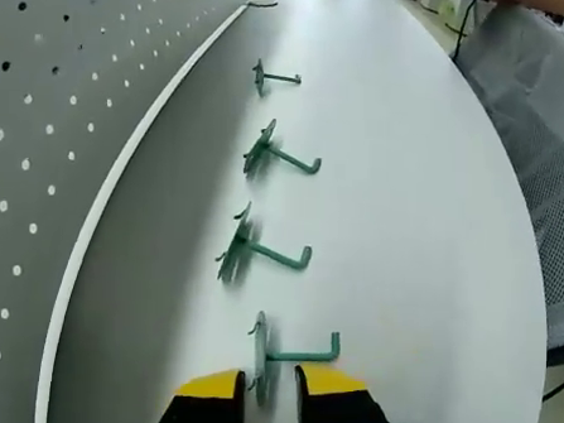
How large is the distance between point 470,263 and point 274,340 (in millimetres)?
136

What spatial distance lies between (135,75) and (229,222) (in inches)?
5.90

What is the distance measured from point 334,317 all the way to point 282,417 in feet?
0.19

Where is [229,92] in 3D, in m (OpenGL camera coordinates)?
(-0.047, 0.111, -0.228)

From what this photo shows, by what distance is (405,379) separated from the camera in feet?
0.36

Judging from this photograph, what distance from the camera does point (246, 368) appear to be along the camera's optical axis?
4.53 inches

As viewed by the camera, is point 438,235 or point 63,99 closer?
point 63,99

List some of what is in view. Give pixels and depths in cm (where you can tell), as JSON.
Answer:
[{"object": "pegboard", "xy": [0, 164]}, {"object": "worktop", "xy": [415, 227], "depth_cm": 15.6}]

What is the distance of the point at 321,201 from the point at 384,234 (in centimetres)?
4.4

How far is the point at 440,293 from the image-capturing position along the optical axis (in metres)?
0.13

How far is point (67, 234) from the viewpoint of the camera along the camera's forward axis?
12.9 centimetres

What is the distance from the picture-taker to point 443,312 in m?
0.13

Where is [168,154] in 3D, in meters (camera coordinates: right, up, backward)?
(-0.085, 0.045, -0.187)

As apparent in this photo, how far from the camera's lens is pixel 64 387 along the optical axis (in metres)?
0.10

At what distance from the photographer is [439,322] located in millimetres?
125

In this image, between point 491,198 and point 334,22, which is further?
point 334,22

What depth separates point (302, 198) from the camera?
166mm

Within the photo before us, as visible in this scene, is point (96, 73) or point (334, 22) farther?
point (334, 22)
